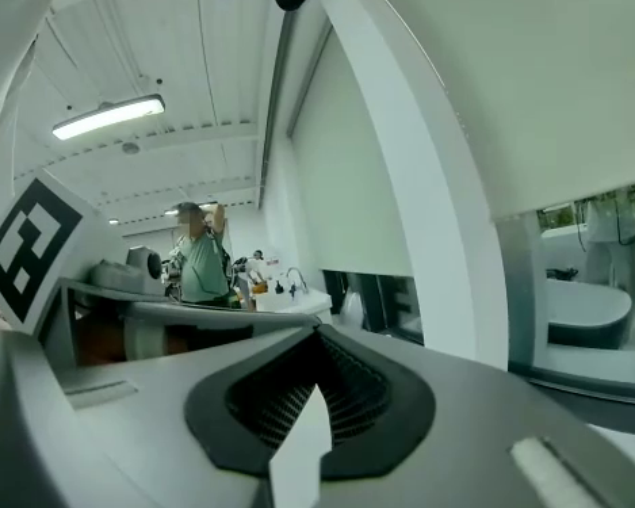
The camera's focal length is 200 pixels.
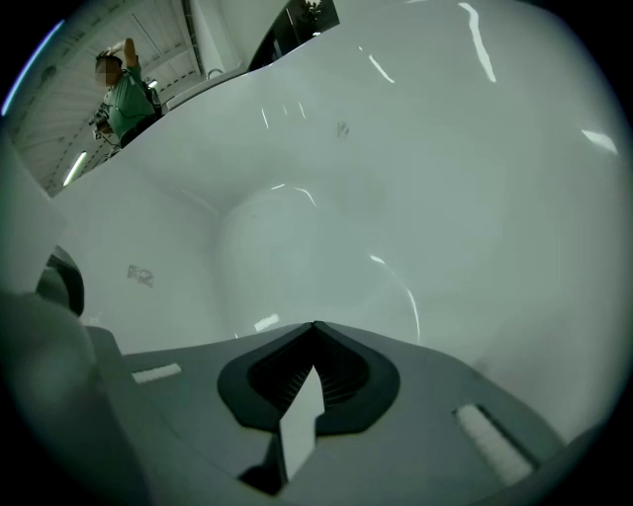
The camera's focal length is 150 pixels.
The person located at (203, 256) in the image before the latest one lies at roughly 59 inches from the camera.
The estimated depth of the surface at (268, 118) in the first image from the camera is 82 inches.
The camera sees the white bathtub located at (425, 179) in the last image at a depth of 7 inches.
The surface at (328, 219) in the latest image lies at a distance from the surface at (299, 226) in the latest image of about 4 inches.
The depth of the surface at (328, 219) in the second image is 16 inches.
